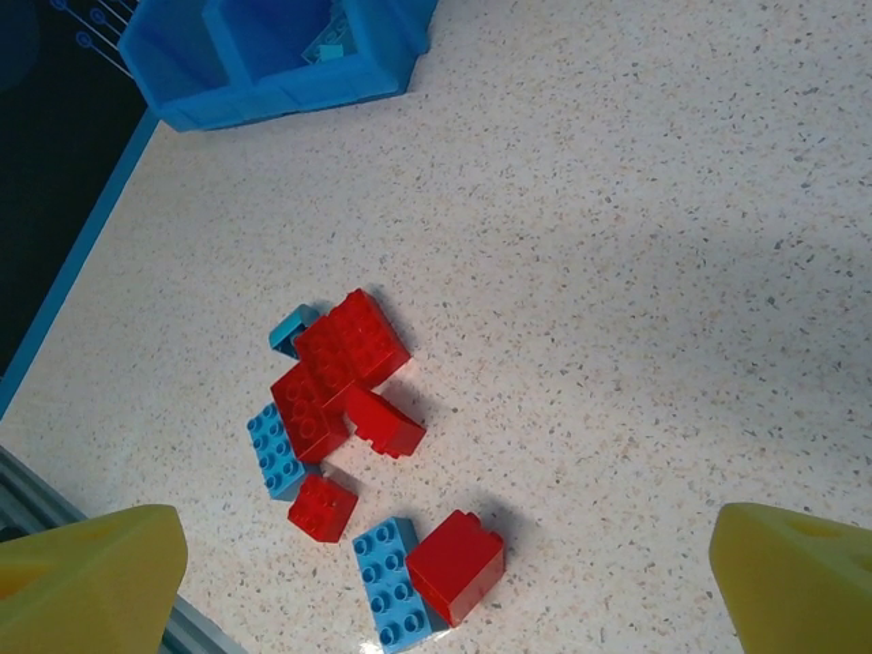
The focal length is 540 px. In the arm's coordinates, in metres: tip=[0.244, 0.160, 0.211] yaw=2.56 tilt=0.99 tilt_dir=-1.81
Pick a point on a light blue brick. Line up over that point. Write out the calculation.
Light blue brick: pixel (301, 319)
Spot straight below the gripper: (639, 563)
Error right in the picture ≈ -0.201 m
Error up in the picture ≈ 0.165 m
Picture right, in the arm's axes = (cos(yaw), sin(yaw)) = (cos(2.56), sin(2.56)) = (-0.836, 0.549)
Picture up, in the arm's axes = (-sin(yaw), cos(yaw)) = (-0.549, -0.836)
Move = error right × picture right + error up × picture up = -0.201 × (-0.836, 0.549) + 0.165 × (-0.549, -0.836) = (0.077, -0.248) m
Target = tip + move = (0.244, 0.160) + (0.077, -0.248) = (0.321, -0.088) m
Distance to move = √(0.077² + (-0.248)²) = 0.260 m
Lined up before moving (within 0.02 m)? 0.260 ≥ 0.02, so no
